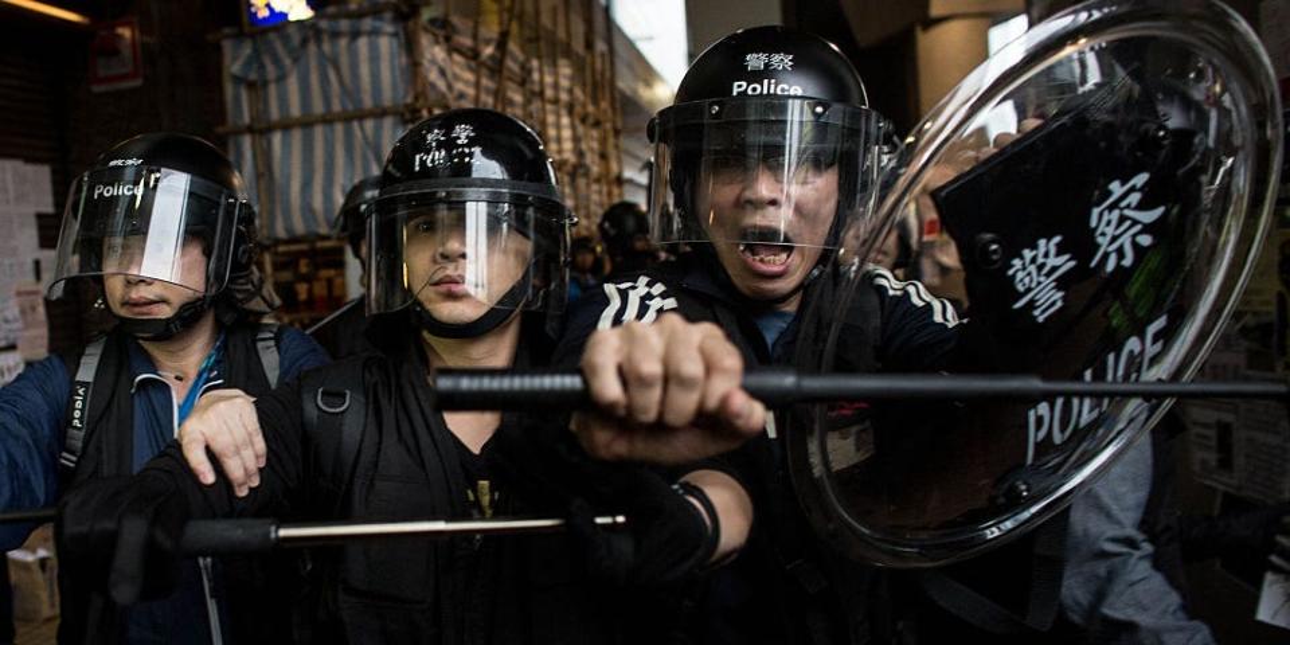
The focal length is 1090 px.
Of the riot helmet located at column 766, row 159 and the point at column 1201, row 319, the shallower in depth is the point at column 1201, row 319.
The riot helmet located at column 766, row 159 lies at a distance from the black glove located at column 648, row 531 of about 55 centimetres.
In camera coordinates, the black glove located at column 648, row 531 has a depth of 94 centimetres.
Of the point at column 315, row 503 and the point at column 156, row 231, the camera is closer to the point at column 315, row 503.
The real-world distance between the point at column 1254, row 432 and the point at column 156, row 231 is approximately 160 centimetres.
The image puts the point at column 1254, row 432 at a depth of 156 centimetres.
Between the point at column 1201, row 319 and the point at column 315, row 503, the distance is 100 centimetres.
